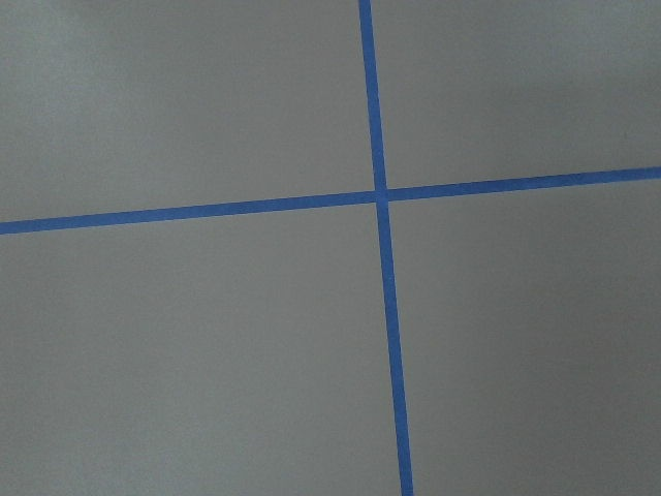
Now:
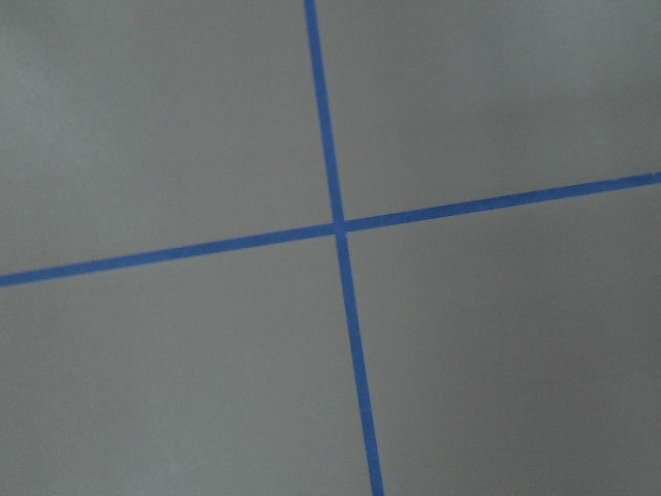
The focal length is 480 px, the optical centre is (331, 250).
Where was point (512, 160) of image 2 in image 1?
[564, 139]
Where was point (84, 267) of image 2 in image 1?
[112, 218]
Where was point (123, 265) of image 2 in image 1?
[154, 219]
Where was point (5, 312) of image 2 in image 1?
[26, 260]
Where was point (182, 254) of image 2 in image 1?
[216, 212]
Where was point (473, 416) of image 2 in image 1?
[505, 398]
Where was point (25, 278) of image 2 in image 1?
[49, 226]
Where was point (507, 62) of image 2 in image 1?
[565, 38]
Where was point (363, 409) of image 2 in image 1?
[393, 384]
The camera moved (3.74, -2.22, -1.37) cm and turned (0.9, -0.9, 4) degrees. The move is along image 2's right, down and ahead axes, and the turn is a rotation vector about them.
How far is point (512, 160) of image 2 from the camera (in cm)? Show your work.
In image 1: (564, 139)
Lens distortion: small
Without the rotation = (564, 139) rotated by (-0.9, 0.9, -4) degrees = (564, 130)
Disparity in x = 564 - 512 = 52 px
Pixels from centre = 564 - 331 = 233 px
Depth = (focal length * move right - pixels from centre * move ahead) / disparity = (480 * 3.74 - 233 * (-1.37)) / 52 = (1795.2 - (-319.21)) / 52 = 2114.41 / 52 = 40.7 cm
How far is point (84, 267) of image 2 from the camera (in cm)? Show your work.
In image 1: (112, 218)
Lens distortion: small
Without the rotation = (112, 218) rotated by (-0.9, 0.9, -4) degrees = (120, 241)
Disparity in x = 120 - 84 = 36 px
Pixels from centre = 120 - 331 = -211 px
Depth = (focal length * move right - pixels from centre * move ahead) / disparity = (480 * 3.74 - (-211) * (-1.37)) / 36 = (1795.2 - 289.07) / 36 = 1506.13 / 36 = 41.8 cm
